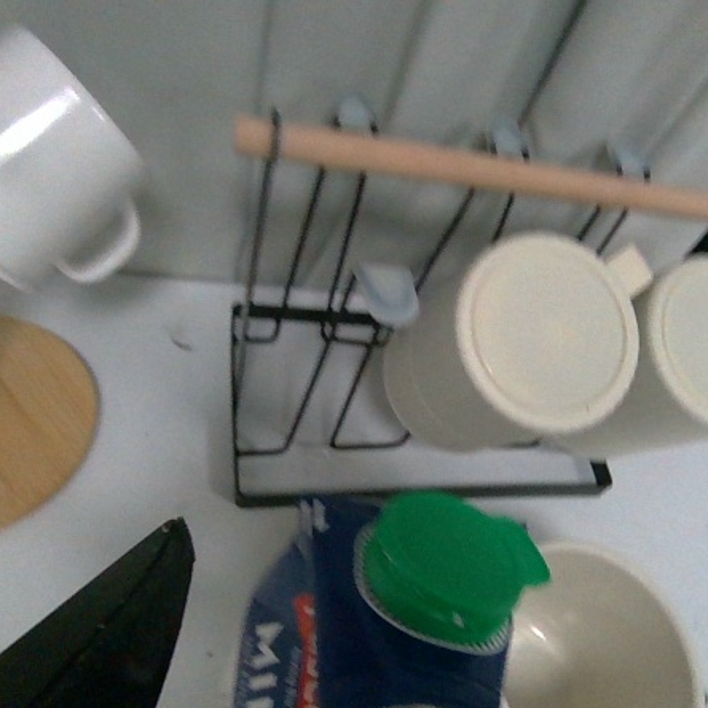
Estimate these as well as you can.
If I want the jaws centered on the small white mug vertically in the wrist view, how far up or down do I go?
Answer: Up: 1.3 in
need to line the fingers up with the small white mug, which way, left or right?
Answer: Left
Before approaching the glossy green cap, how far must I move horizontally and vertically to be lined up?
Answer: Right: 0.1 in / down: 0.6 in
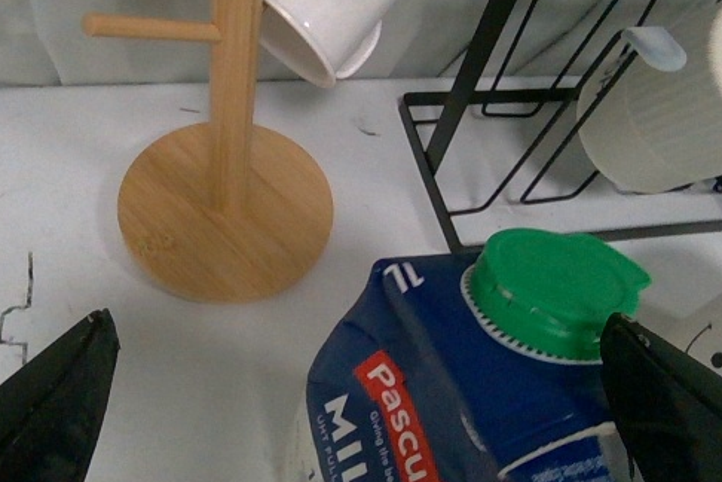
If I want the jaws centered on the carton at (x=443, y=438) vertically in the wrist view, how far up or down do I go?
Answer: Down: 1.6 in
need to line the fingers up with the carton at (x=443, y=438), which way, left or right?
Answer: Right
